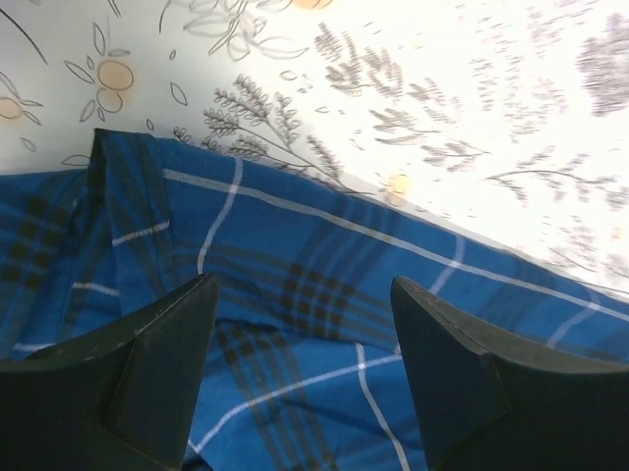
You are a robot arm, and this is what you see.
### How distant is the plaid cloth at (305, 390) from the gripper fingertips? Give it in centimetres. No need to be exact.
10 cm

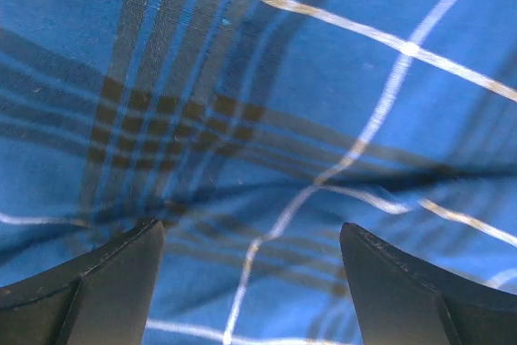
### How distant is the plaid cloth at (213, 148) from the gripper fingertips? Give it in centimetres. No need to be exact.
4 cm

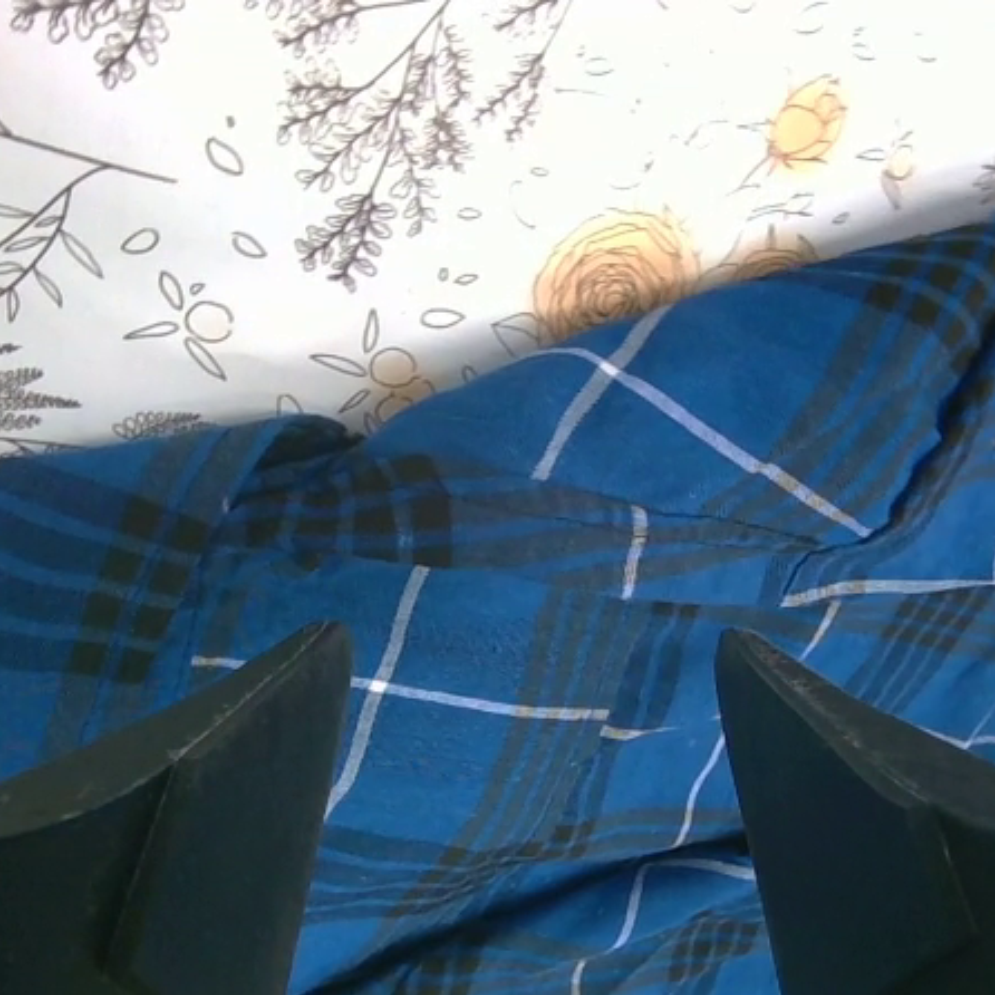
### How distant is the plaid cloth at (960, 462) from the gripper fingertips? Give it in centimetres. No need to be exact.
12 cm

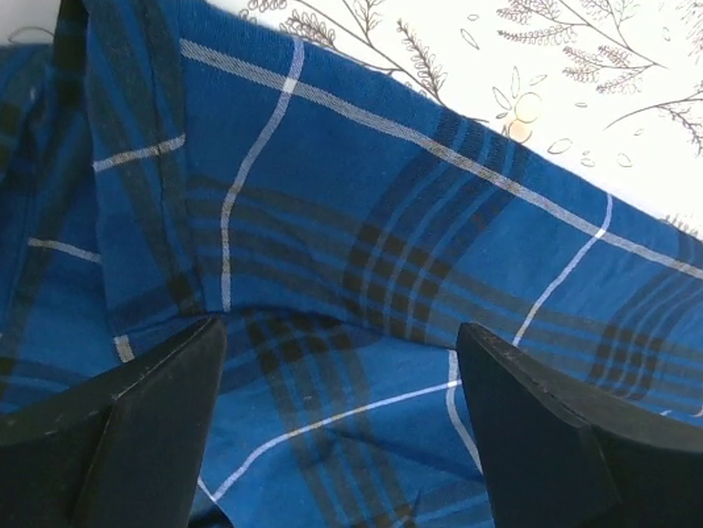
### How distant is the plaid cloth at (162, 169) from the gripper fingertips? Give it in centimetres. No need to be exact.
7 cm

